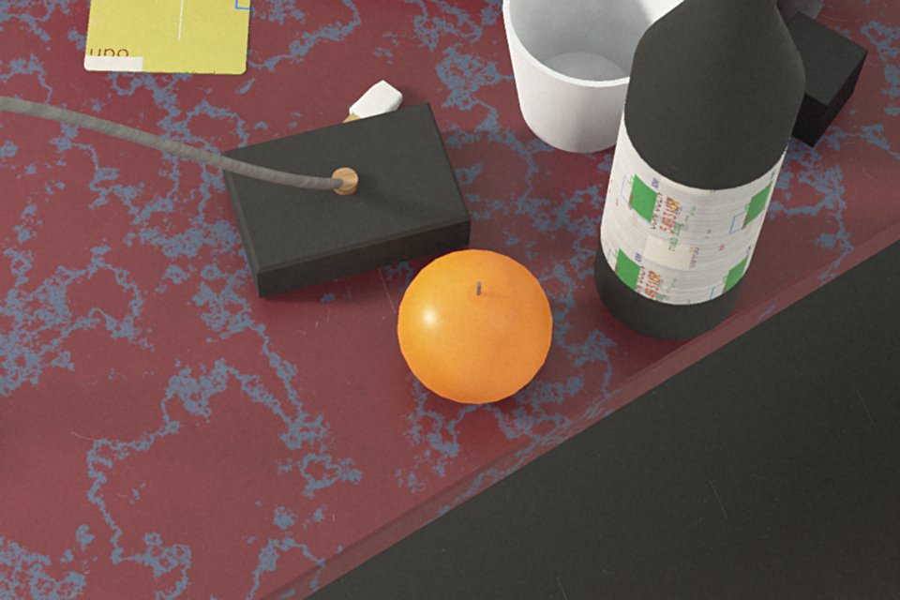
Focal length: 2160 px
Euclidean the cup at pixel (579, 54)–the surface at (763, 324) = 102.4 centimeters
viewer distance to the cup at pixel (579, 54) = 116.2 centimeters
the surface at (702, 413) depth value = 209.7 centimeters
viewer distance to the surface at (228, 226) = 111.1 centimeters
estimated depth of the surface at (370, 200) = 108.6 centimeters
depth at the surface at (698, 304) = 105.6 centimeters
